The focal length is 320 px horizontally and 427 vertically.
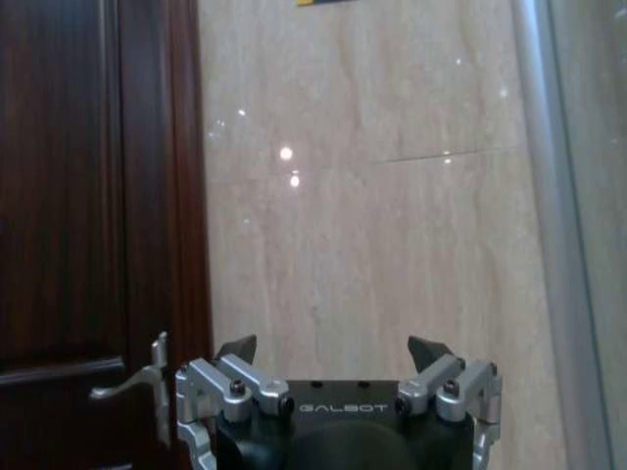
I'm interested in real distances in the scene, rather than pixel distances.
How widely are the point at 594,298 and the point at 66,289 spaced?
809mm

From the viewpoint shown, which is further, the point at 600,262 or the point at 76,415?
the point at 76,415

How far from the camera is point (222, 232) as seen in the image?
0.469 metres

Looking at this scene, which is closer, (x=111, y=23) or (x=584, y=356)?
(x=584, y=356)

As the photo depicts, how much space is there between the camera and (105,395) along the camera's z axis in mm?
494

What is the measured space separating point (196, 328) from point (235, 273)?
7.7 cm

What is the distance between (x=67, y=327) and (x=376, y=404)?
0.629m

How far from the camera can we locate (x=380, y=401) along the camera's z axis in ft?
0.415

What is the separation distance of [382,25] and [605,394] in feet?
1.565

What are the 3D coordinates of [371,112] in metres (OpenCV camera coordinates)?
(0.087, -0.141, 0.481)

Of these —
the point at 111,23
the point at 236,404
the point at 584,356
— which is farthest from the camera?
the point at 111,23

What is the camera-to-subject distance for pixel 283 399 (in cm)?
12.0

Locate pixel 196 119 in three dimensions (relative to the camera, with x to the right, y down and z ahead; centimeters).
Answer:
(-17.0, -12.7, 46.4)

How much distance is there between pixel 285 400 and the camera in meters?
0.120

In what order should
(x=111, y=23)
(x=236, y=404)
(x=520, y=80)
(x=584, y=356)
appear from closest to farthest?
(x=236, y=404) < (x=584, y=356) < (x=520, y=80) < (x=111, y=23)

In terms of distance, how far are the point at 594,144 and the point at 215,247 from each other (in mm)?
536

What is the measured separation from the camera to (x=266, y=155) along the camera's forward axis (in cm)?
47.8

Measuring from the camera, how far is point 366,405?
12.4 centimetres

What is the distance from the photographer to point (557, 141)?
0.438 meters

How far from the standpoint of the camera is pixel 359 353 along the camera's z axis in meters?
0.450

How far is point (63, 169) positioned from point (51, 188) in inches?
1.27

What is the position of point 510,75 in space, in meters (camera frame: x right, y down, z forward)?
(0.302, -0.185, 0.486)
